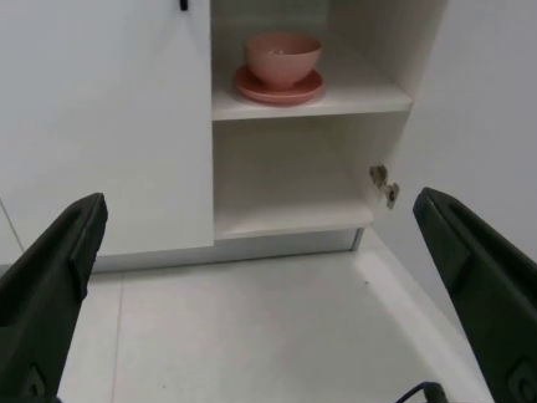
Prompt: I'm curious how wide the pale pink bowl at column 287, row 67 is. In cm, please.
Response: ~12.6 centimeters.

